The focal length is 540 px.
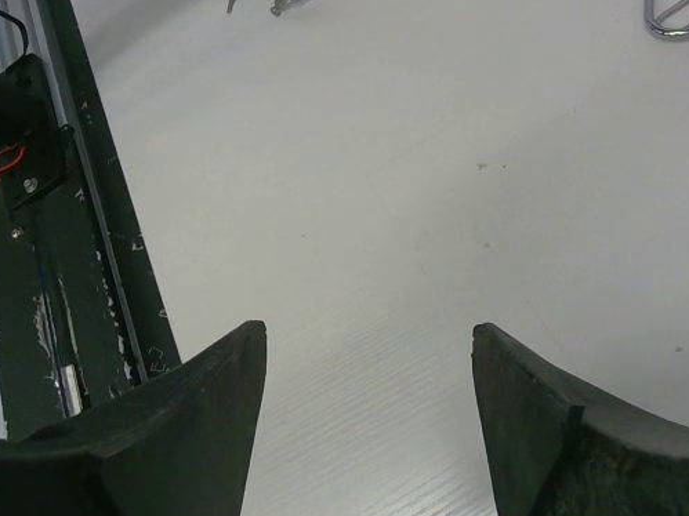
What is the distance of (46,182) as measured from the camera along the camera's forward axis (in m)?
0.535

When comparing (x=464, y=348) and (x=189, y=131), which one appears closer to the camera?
(x=464, y=348)

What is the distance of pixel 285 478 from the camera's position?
0.353m

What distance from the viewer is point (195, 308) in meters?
0.429

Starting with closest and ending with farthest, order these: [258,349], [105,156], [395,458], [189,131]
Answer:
[258,349]
[395,458]
[189,131]
[105,156]

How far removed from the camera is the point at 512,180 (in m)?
0.371

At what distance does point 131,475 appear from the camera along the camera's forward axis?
0.070m

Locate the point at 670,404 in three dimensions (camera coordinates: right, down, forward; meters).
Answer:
(0.181, 0.082, 0.288)

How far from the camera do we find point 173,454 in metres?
0.083

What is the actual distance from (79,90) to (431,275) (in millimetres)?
463

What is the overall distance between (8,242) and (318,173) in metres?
0.321

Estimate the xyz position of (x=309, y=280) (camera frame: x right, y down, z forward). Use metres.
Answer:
(-0.025, 0.017, 0.400)

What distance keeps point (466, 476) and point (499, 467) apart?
0.706 ft

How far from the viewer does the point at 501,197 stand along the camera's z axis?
14.53 inches

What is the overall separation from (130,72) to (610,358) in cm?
52.1

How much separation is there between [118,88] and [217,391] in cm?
54.2

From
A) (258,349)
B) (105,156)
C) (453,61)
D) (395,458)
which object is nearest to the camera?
(258,349)

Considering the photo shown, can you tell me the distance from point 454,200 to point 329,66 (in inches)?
7.03

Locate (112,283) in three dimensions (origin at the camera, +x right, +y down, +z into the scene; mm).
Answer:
(-200, 22, 475)

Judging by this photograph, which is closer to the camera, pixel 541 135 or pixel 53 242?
pixel 541 135

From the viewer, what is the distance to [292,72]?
1.587 feet

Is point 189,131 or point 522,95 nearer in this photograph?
point 522,95

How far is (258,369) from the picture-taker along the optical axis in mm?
144
